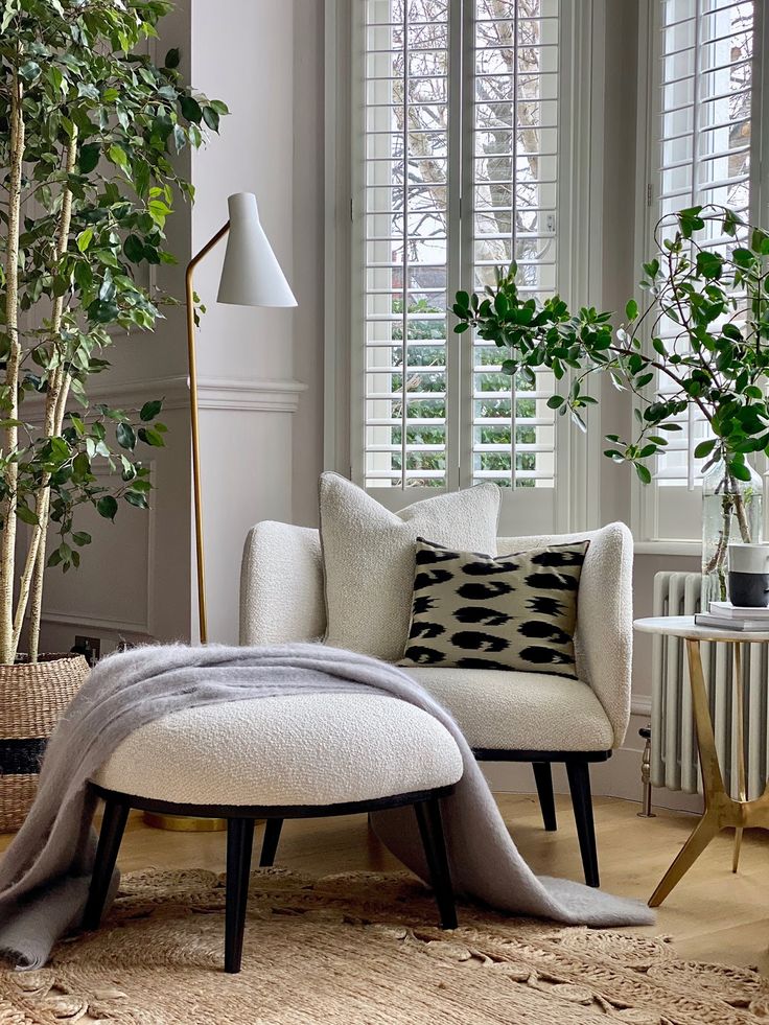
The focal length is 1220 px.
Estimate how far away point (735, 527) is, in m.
2.82
